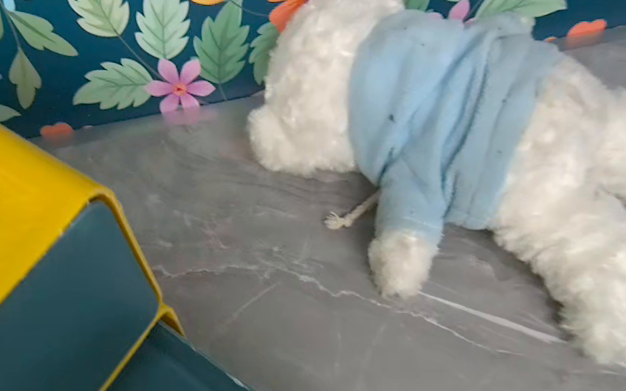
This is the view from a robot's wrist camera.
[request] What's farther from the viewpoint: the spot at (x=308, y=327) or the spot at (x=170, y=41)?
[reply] The spot at (x=170, y=41).
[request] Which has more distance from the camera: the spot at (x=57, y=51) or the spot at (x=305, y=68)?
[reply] The spot at (x=57, y=51).
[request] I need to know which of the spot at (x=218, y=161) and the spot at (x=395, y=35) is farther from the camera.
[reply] The spot at (x=218, y=161).
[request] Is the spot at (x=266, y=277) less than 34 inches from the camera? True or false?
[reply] True.
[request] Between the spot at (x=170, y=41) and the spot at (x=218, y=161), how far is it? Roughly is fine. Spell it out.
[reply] Four inches.
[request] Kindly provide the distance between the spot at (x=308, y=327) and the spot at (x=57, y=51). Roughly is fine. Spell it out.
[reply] Twelve inches.
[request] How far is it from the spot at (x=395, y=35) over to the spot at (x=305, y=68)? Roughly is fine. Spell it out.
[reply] Two inches.
